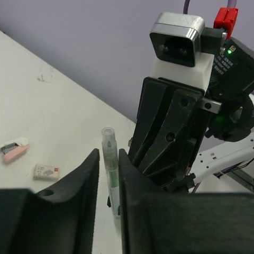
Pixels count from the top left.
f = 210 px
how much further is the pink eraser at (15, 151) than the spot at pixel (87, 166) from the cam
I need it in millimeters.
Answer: I'd say 335 mm.
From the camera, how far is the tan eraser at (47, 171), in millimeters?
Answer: Depth: 460 mm.
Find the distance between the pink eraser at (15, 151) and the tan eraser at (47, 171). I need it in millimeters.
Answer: That's roughly 82 mm.
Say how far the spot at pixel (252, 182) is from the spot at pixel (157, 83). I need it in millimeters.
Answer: I get 992 mm.
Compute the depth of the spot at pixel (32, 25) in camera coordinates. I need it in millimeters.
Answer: It's 723 mm away.
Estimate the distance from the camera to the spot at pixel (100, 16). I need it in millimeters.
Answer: Approximately 652 mm.
